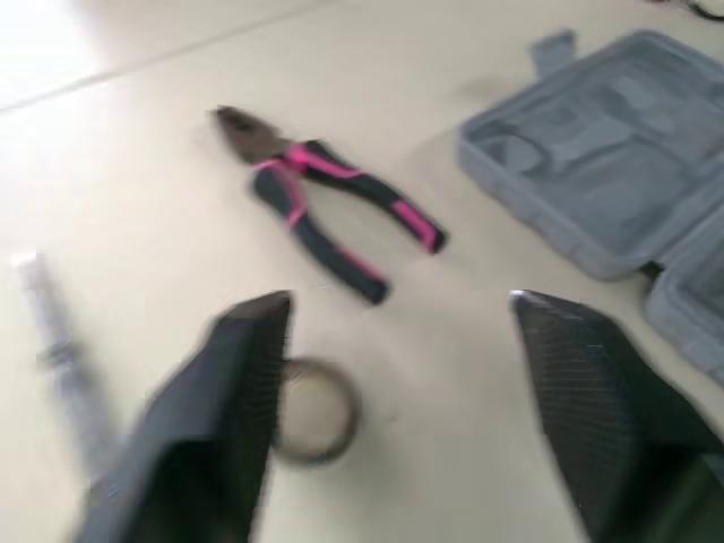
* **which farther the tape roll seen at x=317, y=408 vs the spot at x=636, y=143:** spot at x=636, y=143
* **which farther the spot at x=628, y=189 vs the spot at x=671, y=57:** spot at x=671, y=57
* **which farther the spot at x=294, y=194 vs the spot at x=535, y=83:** spot at x=535, y=83
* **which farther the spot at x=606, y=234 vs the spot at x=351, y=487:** spot at x=606, y=234
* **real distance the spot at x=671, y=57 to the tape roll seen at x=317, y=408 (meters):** 0.335
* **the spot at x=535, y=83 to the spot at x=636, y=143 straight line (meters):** 0.071
